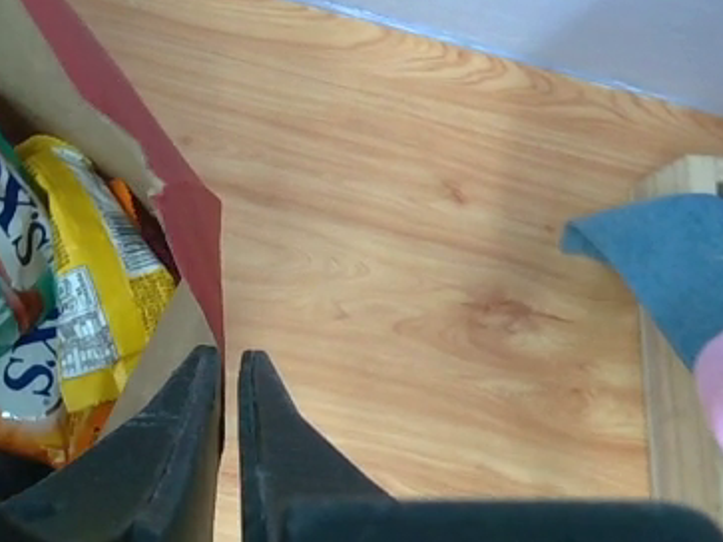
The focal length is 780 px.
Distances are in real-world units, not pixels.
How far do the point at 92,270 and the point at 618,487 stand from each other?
0.972 feet

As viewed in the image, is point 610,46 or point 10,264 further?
point 610,46

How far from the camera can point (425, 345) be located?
413mm

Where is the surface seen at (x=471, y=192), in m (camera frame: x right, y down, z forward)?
(0.059, -0.043, 0.437)

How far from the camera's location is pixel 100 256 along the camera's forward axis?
273 millimetres

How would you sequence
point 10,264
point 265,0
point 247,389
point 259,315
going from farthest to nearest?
point 265,0, point 259,315, point 10,264, point 247,389

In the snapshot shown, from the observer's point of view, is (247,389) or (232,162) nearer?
(247,389)

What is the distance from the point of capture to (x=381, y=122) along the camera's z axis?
1.422 ft

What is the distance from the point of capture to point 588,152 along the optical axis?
45.9 centimetres

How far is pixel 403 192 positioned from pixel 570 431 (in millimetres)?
153

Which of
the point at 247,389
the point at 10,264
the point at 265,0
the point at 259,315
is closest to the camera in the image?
the point at 247,389

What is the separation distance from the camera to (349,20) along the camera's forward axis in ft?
1.448

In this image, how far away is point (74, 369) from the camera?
269 mm

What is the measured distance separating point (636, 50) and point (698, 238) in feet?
0.361

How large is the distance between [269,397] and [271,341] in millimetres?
282

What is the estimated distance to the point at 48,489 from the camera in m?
0.079

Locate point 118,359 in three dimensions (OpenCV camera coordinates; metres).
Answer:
(-0.087, 0.032, 0.271)

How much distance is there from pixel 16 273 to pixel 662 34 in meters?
0.339

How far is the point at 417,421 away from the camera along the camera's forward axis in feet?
1.324

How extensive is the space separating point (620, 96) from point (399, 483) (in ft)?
0.844

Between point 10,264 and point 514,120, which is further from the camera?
point 514,120

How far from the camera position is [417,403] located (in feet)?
1.329

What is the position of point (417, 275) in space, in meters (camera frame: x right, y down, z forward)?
(0.028, 0.003, 0.420)
